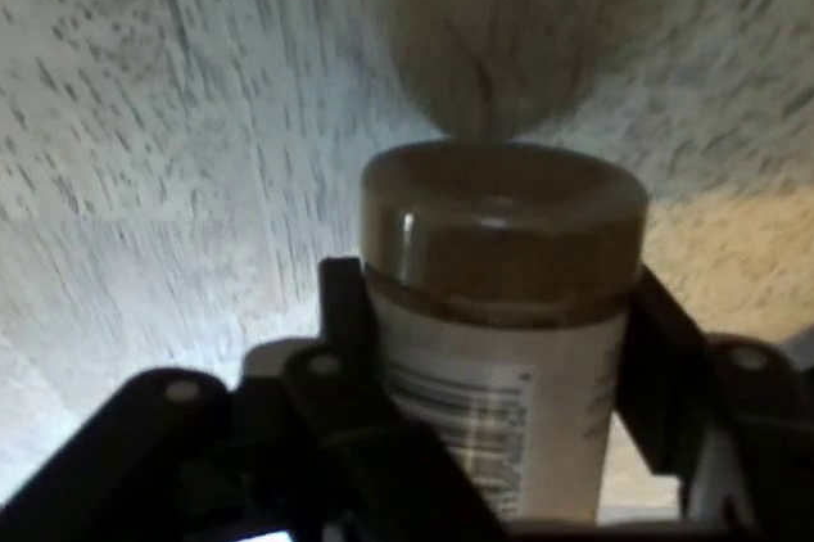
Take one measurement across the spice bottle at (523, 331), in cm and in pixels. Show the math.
Physical size ~ 3.6 cm
Opposite edges: (376, 312), (619, 345)
Size in the image = sqrt((619 - 376)**2 + (345 - 312)**2) = 245 px
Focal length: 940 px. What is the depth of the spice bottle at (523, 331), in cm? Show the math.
Distance = focal length * physical size / size in the image = 940 * 3.6 / 245 = 13.8 cm
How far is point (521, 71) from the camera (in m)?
0.154
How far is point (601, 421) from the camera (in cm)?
14.2
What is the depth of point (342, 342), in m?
0.132
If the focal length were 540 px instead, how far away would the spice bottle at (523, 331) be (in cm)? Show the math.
Distance = focal length * physical size / size in the image = 540 * 3.6 / 245 = 7.9 cm
